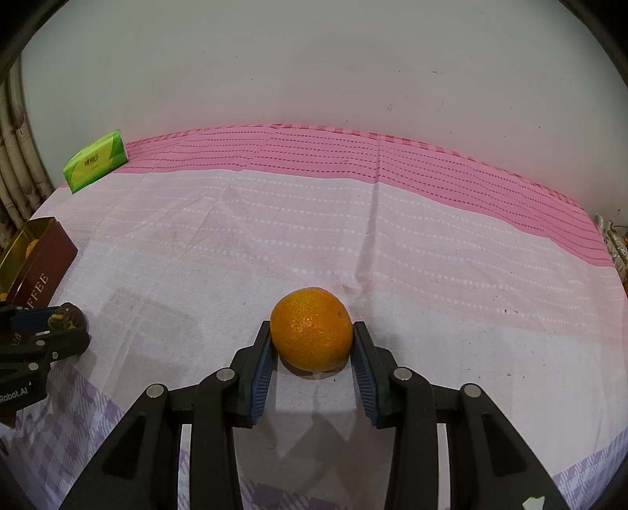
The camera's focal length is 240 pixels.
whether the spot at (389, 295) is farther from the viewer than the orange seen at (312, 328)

Yes

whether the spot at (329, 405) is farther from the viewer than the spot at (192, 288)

No

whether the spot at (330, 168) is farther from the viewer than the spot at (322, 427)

Yes

